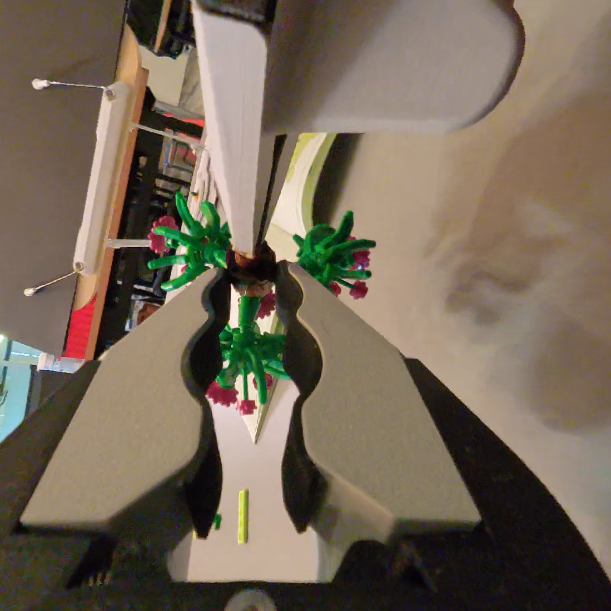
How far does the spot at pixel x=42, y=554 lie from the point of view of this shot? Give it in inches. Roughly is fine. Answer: Approximately 2 inches.
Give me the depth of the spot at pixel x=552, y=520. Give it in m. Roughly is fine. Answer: Around 0.07 meters.
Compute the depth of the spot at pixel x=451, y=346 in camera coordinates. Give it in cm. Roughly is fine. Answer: 16 centimeters, roughly.
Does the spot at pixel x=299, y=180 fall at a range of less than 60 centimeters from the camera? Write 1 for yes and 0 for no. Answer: 1
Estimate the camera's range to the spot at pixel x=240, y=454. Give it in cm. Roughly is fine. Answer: The spot at pixel x=240, y=454 sits about 32 centimeters away.
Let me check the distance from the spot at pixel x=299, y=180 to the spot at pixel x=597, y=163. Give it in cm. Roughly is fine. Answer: 16 centimeters
